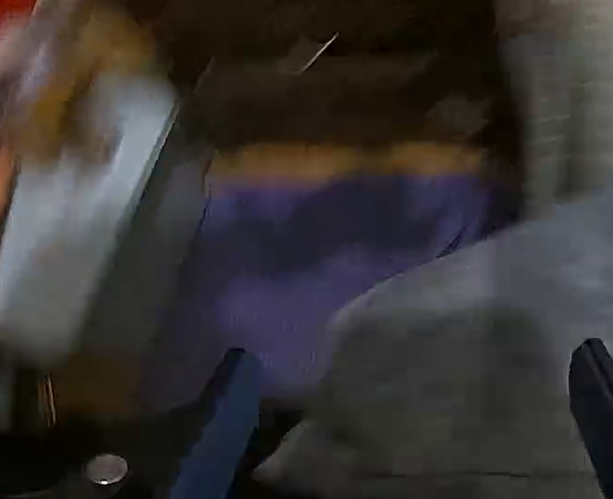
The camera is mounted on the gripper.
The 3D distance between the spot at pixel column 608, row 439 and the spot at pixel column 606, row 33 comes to 9.1 inches.
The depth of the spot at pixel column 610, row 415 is 3.2 inches.
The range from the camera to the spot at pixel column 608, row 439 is 3.1 inches.
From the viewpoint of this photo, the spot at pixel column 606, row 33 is 9.3 inches away.
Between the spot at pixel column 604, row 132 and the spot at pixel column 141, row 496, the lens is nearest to the spot at pixel column 141, row 496.
